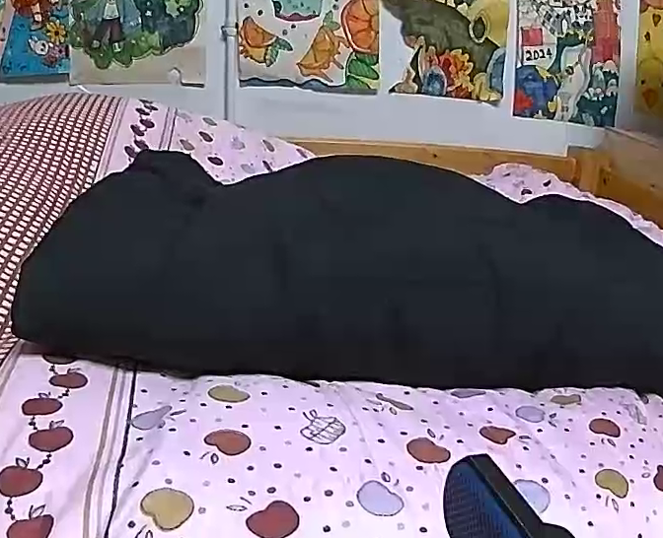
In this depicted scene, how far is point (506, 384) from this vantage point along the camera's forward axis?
346 millimetres

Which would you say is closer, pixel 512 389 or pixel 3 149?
pixel 512 389

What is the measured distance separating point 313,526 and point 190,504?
0.151 ft

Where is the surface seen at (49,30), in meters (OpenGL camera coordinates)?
(-0.492, 0.446, -0.968)

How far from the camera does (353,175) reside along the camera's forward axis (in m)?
0.439

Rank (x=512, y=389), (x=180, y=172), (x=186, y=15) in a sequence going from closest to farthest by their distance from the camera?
1. (x=512, y=389)
2. (x=180, y=172)
3. (x=186, y=15)

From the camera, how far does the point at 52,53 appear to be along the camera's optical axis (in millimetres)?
985

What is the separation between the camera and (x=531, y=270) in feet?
1.140

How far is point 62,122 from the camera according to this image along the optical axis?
0.616 meters

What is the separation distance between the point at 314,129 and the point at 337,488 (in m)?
0.942

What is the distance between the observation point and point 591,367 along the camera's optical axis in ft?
1.158

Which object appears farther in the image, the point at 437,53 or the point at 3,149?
the point at 437,53

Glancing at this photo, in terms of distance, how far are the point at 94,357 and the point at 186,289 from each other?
67mm

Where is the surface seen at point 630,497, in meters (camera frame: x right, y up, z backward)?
(0.147, -0.103, -0.250)

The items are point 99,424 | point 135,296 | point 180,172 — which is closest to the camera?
point 99,424

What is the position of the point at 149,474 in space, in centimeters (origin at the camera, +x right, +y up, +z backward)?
(-6.7, -7.9, -21.6)

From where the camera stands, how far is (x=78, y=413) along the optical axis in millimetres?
253

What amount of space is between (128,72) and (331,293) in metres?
0.876

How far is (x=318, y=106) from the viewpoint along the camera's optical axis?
3.592ft

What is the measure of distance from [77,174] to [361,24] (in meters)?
0.675

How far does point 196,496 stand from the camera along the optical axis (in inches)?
8.33

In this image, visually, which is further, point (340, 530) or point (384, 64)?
point (384, 64)

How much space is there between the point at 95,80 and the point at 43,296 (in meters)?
0.864
